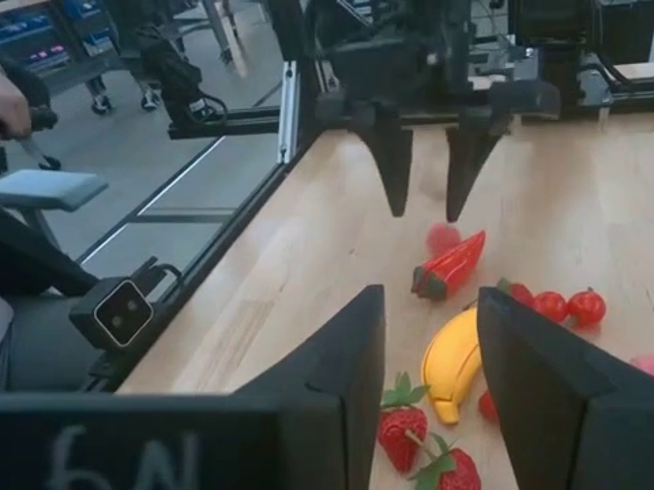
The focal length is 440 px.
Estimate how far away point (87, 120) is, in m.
4.118
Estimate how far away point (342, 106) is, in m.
0.336
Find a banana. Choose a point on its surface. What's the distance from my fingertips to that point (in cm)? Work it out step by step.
Where the fingertips would meet: pixel (432, 319), depth ≈ 10.9 cm
Banana: pixel (453, 355), depth ≈ 28.8 cm
Forward = object depth - fingertip depth = 28.8 - 10.9 = 17.9 cm
Right of the fingertips ≈ 3.1 cm
Down from the fingertips ≈ 5.5 cm
Total distance = √(forward² + right² + down²) = √(17.9² + 3.1² + 5.5²) = 19.0 cm
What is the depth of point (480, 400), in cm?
28.6
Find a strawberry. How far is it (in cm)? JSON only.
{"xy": [401, 417], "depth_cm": 26.0}
